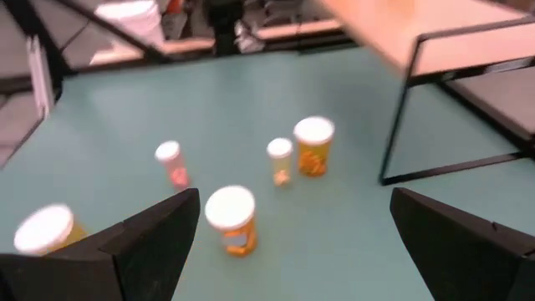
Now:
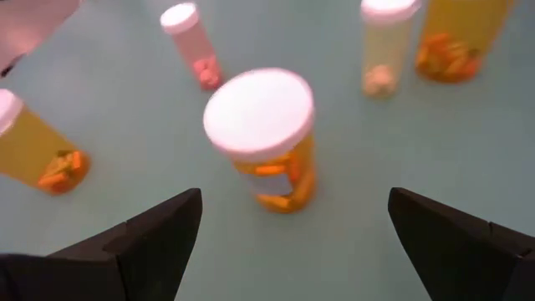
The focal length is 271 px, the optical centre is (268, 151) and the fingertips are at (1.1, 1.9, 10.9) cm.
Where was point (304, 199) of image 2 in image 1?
[251, 248]
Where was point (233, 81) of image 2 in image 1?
[216, 193]
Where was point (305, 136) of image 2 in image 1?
[253, 216]
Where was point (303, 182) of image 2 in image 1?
[250, 238]
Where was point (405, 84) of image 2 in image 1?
[294, 178]
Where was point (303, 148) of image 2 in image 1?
[252, 221]
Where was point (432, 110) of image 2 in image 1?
[308, 192]
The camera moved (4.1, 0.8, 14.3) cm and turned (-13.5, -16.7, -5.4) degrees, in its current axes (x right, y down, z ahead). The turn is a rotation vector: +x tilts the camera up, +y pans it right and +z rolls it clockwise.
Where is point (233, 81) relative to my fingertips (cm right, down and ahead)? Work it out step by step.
Match in image 1: (216, 193)
Lens distortion: small
With the camera's turn undone = (216, 193) rotated by (13.5, 16.7, 5.4) degrees = (295, 127)
Shift in x = 295 - 233 = 62 px
Pixels from centre = 295 - 268 = 27 px
Depth = (focal length * move right - pixels from centre * move ahead) / shift = (271 * 4.1 - 27 * 14.3) / 62 = (1111.1 - 386.1) / 62 = 725 / 62 = 11.7 cm
Right of the camera = (x - centre x) * depth / focal length = (233 - 268) * 11.7 / 271 = -1.5 cm
Down from the camera = (y - centre y) * depth / focal length = (81 - 151) * 11.7 / 271 = -3.0 cm
Offset = (right, down, depth) - fingertips = (-1.5, -3.0, 11.7) - (1.1, 1.9, 10.9) = (-2.6, -4.9, 0.8) cm
Between the fingers? no
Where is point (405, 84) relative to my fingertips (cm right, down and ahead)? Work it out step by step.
Match in image 1: (294, 178)
Lens distortion: small
With the camera's turn undone = (294, 178) rotated by (13.5, 16.7, 5.4) degrees = (379, 120)
Shift in y = 120 - 84 = 36 px
Pixels from centre = 120 - 151 = -31 px
Depth = (focal length * move down - pixels from centre * move ahead) / shift = (271 * 0.8 - (-31) * 14.3) / 36 = (216.8 - (-443.3)) / 36 = 660.1 / 36 = 18.3 cm
Right of the camera = (x - centre x) * depth / focal length = (405 - 268) * 18.3 / 271 = 9.3 cm
Down from the camera = (y - centre y) * depth / focal length = (84 - 151) * 18.3 / 271 = -4.5 cm
Offset = (right, down, depth) - fingertips = (9.3, -4.5, 18.3) - (1.1, 1.9, 10.9) = (8.2, -6.4, 7.4) cm
Between the fingers? no
